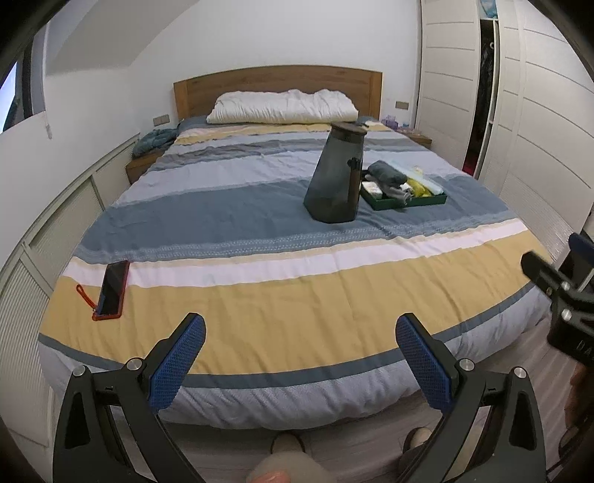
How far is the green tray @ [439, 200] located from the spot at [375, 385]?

around 24.1 inches

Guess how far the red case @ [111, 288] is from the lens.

around 15.3 inches

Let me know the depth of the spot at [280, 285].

around 16.6 inches

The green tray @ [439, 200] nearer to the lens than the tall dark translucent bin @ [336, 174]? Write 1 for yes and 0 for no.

0

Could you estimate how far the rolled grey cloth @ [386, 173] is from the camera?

around 24.6 inches

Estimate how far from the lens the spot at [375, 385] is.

around 12.1 inches

